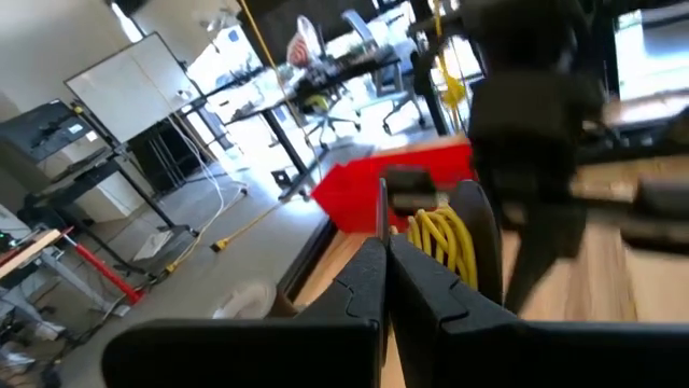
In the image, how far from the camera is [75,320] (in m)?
2.942

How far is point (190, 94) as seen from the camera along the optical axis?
398.4 centimetres

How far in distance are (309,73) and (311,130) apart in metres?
1.154

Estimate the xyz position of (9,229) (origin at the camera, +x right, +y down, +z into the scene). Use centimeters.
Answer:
(-262.0, 24.3, 267.1)

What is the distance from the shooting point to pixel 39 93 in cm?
351.6

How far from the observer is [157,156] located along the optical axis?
442.6 cm

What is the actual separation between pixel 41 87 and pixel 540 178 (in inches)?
187.87

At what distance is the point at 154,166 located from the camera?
4418 mm

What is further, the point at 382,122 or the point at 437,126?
the point at 382,122

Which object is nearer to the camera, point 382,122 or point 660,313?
point 660,313

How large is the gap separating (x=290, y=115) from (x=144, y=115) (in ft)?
5.286

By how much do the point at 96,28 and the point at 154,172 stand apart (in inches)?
66.34

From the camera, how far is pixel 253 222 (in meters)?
3.019

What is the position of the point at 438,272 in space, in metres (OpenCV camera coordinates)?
(0.020, 0.017, 0.077)

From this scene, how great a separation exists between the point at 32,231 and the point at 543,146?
355.9 centimetres

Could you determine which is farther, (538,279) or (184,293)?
(184,293)

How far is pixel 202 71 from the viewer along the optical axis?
386.7 cm

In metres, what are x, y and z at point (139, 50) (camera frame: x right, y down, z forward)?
(-2.195, -1.552, 3.635)

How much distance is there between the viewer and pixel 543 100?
0.625 ft

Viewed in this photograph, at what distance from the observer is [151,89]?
3.741 m

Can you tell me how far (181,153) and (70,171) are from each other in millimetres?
1857

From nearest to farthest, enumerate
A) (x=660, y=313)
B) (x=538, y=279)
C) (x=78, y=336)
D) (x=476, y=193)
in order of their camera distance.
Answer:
(x=476, y=193) < (x=538, y=279) < (x=660, y=313) < (x=78, y=336)

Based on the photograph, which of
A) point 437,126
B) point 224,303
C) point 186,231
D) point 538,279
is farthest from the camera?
point 186,231
